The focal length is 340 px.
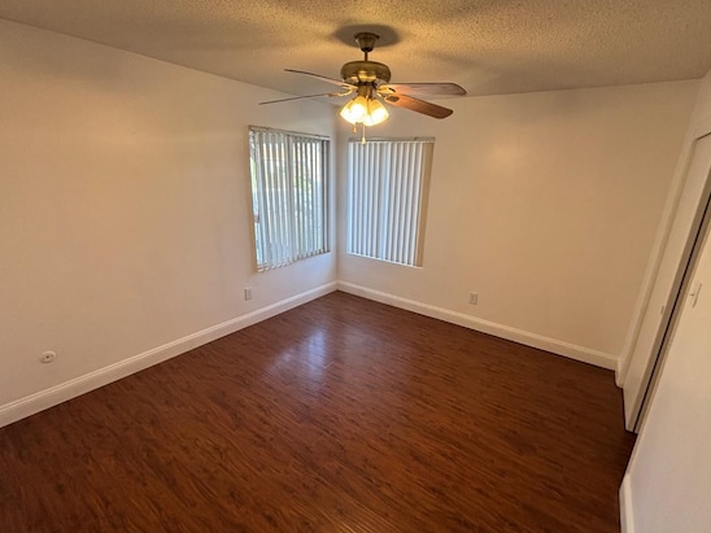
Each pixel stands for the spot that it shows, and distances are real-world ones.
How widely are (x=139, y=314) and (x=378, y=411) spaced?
199 cm

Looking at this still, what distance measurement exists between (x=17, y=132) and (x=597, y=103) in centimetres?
385

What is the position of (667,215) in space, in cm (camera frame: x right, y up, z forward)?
(225, 36, 233)

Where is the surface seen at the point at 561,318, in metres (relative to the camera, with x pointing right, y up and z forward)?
(1.92, -0.49, 3.06)

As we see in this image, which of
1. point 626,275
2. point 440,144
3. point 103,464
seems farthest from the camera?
point 440,144

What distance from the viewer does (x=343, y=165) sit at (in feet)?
13.6

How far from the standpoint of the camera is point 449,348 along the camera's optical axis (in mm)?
3225

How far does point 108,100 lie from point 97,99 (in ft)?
0.18

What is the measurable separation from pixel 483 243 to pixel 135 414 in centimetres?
316

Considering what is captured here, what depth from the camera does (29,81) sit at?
2.03 m

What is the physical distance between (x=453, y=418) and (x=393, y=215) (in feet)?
7.48

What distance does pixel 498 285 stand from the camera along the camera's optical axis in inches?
132

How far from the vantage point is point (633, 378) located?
2.34 m

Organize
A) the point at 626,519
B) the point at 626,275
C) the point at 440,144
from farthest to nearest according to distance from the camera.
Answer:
the point at 440,144 → the point at 626,275 → the point at 626,519

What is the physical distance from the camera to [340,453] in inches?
80.5

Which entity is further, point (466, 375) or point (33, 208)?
point (466, 375)

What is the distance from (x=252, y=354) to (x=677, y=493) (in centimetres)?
283

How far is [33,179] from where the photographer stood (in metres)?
2.13

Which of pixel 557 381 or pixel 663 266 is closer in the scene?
pixel 663 266

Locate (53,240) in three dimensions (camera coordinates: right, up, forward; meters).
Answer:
(-1.89, 0.16, 2.27)

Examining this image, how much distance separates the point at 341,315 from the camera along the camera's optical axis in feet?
12.8

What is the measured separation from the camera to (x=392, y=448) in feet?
6.82

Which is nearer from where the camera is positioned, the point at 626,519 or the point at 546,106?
the point at 626,519
